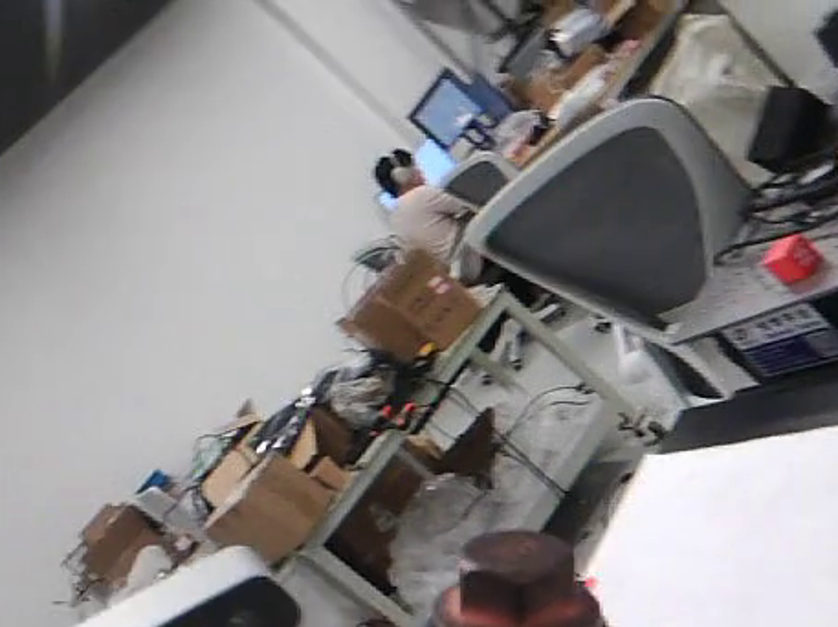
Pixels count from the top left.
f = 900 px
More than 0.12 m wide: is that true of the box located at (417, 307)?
Yes.
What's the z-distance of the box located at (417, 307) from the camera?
About 2499 mm.
